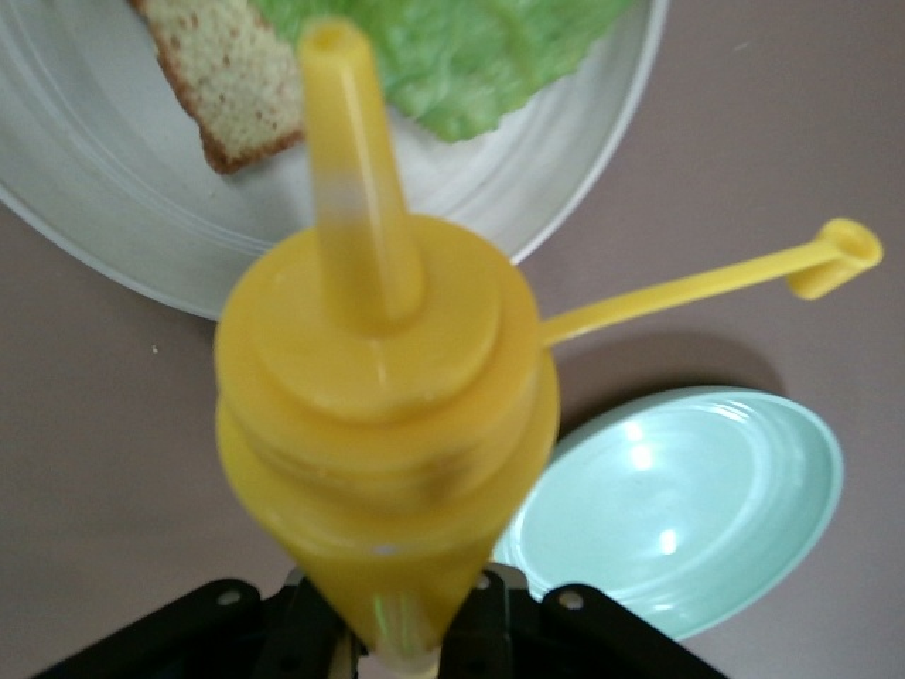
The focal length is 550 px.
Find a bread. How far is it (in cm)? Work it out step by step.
Position in the image: (231, 74)
Opposite edges: (175, 90), (280, 41)
Apparent size = sqrt((280 - 175)**2 + (90 - 41)**2) = 116 px
True size ~ 3.1 cm
Depth = focal length * true size / apparent size = 550 * 3.1 / 116 = 14.7 cm
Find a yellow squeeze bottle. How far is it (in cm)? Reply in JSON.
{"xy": [388, 409], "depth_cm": 6.4}
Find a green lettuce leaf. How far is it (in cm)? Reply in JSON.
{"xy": [460, 62], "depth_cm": 14.7}
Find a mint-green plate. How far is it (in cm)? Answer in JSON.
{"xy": [689, 495], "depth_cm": 30.5}
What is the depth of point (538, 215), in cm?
18.4
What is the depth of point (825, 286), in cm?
15.4
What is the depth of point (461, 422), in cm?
6.6
